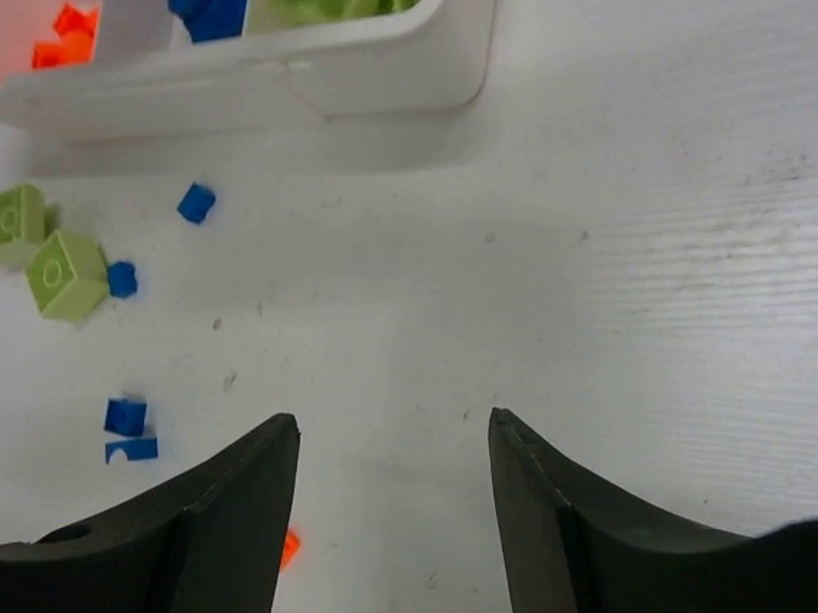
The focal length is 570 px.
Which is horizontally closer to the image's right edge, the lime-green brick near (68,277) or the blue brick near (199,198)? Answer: the blue brick
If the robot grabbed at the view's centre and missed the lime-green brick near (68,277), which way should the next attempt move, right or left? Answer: left
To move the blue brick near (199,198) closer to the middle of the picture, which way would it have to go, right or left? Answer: right
